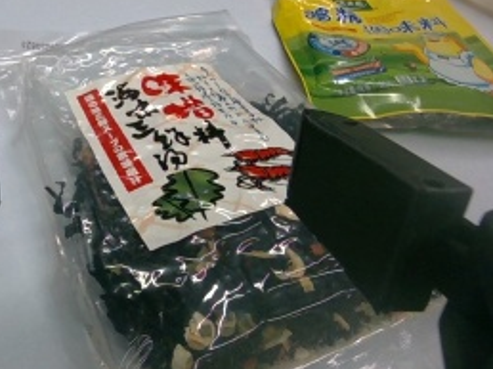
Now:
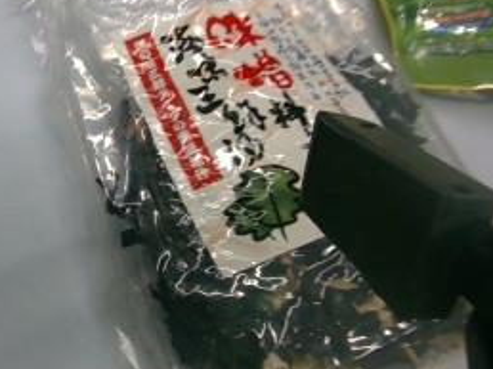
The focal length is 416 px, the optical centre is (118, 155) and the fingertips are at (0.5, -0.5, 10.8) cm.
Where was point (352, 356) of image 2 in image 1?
[275, 316]
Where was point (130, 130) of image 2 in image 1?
[79, 157]
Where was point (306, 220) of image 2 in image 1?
[225, 204]
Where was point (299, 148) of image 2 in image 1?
[218, 156]
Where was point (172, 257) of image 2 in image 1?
[107, 239]
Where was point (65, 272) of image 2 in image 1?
[20, 271]
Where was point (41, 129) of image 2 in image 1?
[9, 165]
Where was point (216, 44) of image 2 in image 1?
[150, 93]
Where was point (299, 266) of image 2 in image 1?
[219, 240]
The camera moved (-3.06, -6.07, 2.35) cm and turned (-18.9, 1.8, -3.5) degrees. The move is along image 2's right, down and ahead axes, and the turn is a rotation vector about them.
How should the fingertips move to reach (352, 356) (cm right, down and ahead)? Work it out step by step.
Match in image 1: (275, 316)
Lens distortion: small
Without the rotation = (275, 316) rotated by (18.9, -1.8, 3.5) degrees = (245, 179)
Disparity in y = 179 − 356 = -177 px
Pixels from centre = 179 − 155 = 24 px
Depth = (focal length × move down − pixels from centre × move ahead) ÷ disparity = (416 × (-6.07) − 24 × 2.35) ÷ (-177) = (-2525.12 − 56.4) ÷ (-177) = -2581.52 ÷ (-177) = 14.6 cm
Right of the camera = (x − centre x) × depth ÷ focal length = (352 − 118) × 14.6 ÷ 416 = 8.2 cm
Down from the camera = (y − centre y) × depth ÷ focal length = (356 − 155) × 14.6 ÷ 416 = 7.1 cm
Offset = (right, down, depth) − fingertips = (8.2, 7.1, 14.6) − (0.5, -0.5, 10.8) = (7.7, 7.6, 3.8) cm
If I closed now, would that point be between the fingertips? no
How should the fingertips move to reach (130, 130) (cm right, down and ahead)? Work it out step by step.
Match in image 1: (79, 157)
Lens distortion: small
Without the rotation = (79, 157) rotated by (18.9, -1.8, 3.5) degrees = (67, 12)
Disparity in y = 12 − 130 = -118 px
Pixels from centre = 12 − 155 = -143 px
Depth = (focal length × move down − pixels from centre × move ahead) ÷ disparity = (416 × (-6.07) − (-143) × 2.35) ÷ (-118) = (-2525.12 − (-336.05)) ÷ (-118) = -2189.07 ÷ (-118) = 18.6 cm
Right of the camera = (x − centre x) × depth ÷ focal length = (130 − 118) × 18.6 ÷ 416 = 0.5 cm
Down from the camera = (y − centre y) × depth ÷ focal length = (130 − 155) × 18.6 ÷ 416 = -1.1 cm
Offset = (right, down, depth) − fingertips = (0.5, -1.1, 18.6) − (0.5, -0.5, 10.8) = (0.0, -0.6, 7.8) cm
If I closed now, would that point be between the fingertips? no
